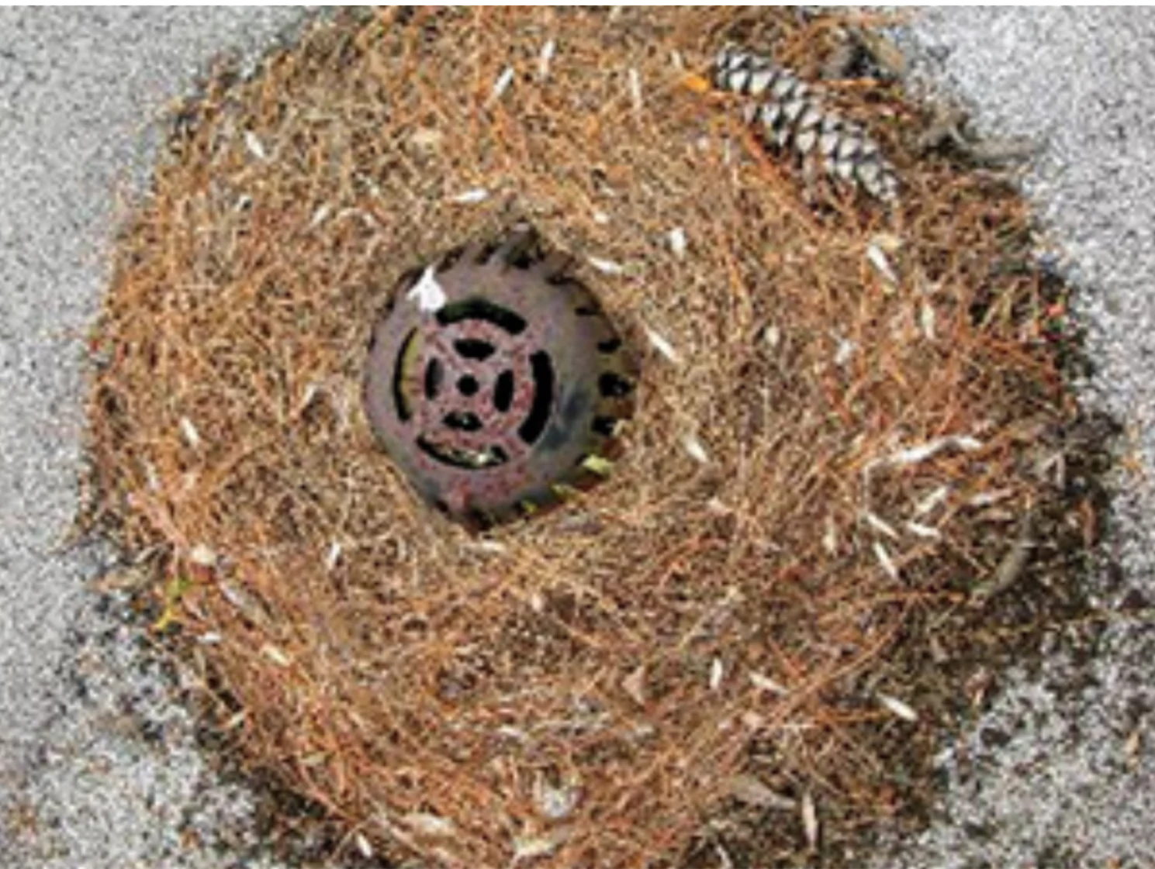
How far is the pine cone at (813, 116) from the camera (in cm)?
210.5
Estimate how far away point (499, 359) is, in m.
2.088
